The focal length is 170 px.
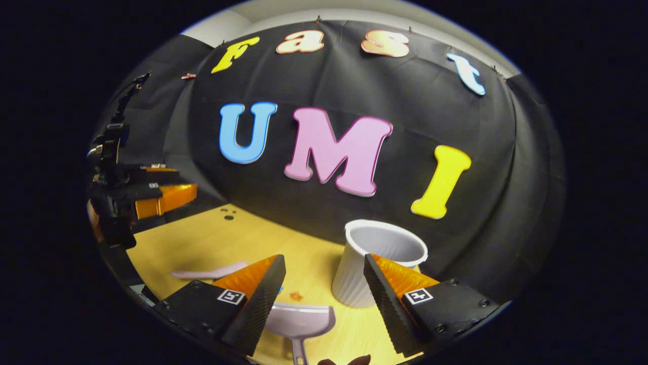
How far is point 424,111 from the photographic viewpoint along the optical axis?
1.442ft

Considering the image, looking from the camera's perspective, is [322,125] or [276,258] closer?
[276,258]

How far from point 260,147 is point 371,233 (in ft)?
1.900

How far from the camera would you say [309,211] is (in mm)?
691

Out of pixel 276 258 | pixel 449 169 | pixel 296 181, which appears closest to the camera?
pixel 276 258

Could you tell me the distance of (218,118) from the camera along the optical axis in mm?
661

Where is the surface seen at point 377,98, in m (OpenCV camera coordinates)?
(0.186, -0.350, 0.470)

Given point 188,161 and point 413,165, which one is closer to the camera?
point 413,165

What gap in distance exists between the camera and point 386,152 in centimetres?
52.8

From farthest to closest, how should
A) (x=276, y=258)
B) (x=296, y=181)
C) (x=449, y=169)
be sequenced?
(x=296, y=181)
(x=449, y=169)
(x=276, y=258)

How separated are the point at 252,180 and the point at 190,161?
0.516 metres

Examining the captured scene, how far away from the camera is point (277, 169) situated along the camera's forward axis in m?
0.667

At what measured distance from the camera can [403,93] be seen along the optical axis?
438mm

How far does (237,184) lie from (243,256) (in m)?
0.439

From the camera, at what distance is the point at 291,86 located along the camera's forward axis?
0.530m

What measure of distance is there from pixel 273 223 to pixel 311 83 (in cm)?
75.7

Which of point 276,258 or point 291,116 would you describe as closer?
point 276,258

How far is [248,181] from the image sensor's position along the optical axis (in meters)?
0.736

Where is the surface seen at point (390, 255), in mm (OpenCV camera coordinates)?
(203, 241, 432)

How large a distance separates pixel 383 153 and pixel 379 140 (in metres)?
0.054

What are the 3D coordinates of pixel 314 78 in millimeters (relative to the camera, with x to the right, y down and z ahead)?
(-42, -474, 494)

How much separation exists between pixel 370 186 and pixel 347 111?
32.0 cm

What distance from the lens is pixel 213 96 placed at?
24.60 inches
